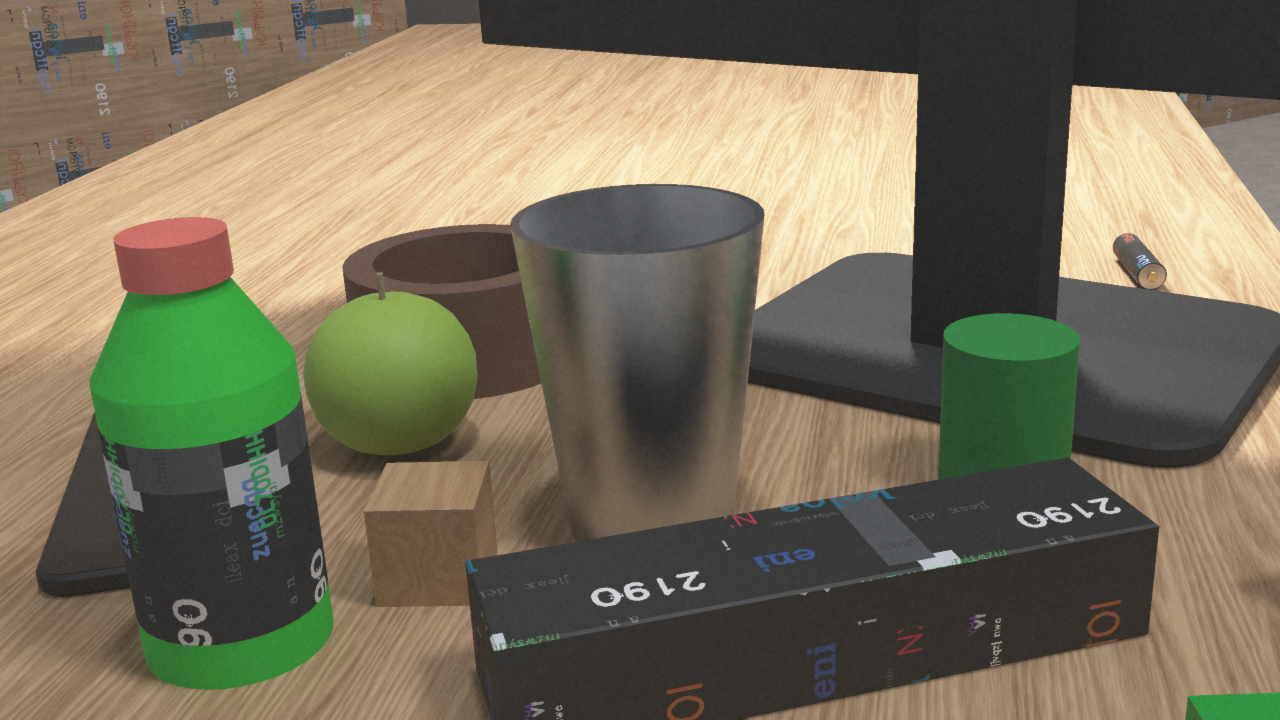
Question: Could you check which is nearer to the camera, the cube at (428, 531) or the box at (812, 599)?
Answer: box

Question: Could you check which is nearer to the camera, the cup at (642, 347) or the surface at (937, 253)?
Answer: cup at (642, 347)

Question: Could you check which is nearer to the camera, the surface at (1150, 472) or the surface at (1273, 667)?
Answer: surface at (1273, 667)

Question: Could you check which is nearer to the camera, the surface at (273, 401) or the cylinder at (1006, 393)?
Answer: surface at (273, 401)

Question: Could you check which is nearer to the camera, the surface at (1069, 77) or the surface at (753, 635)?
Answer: surface at (753, 635)

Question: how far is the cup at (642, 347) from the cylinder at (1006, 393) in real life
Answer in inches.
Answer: 5.2

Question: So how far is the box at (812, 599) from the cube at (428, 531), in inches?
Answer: 5.0

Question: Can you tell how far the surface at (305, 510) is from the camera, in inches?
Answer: 16.2

